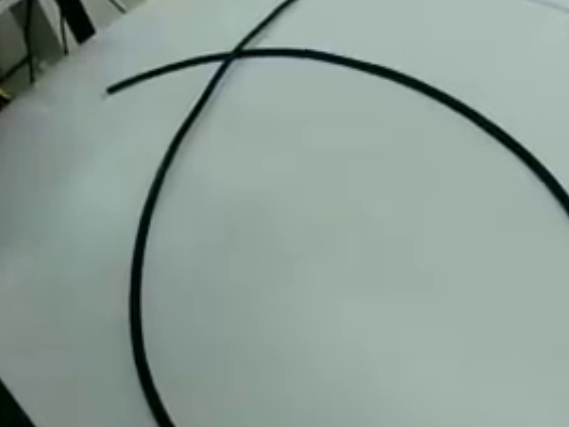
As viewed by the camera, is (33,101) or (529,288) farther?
(33,101)

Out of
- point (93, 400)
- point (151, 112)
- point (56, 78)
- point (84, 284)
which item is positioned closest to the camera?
point (93, 400)

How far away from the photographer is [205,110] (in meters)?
0.343

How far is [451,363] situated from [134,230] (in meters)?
0.201

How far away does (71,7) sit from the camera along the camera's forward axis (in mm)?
578

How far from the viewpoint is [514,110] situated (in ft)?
0.929

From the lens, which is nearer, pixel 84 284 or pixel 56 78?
pixel 84 284

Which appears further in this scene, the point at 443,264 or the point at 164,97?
the point at 164,97

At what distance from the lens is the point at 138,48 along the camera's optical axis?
0.453m

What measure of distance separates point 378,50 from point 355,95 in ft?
0.227

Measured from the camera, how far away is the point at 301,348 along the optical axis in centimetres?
20.2

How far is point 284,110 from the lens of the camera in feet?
1.057

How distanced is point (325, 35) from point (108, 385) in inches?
13.10

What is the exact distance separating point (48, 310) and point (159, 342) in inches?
3.51

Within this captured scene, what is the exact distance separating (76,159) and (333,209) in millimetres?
222

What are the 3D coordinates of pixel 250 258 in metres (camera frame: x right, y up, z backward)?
(-0.019, -0.024, -0.242)

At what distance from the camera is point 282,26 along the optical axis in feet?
1.361

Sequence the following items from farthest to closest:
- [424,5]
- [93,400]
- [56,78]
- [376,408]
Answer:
1. [56,78]
2. [424,5]
3. [93,400]
4. [376,408]

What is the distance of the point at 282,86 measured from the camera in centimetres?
34.3

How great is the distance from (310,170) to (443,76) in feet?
0.454

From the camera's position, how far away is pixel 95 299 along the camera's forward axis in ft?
0.809

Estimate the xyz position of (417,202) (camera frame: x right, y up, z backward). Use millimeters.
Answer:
(74, 7, -245)

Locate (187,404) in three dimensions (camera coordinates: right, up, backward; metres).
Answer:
(-0.046, -0.088, -0.194)
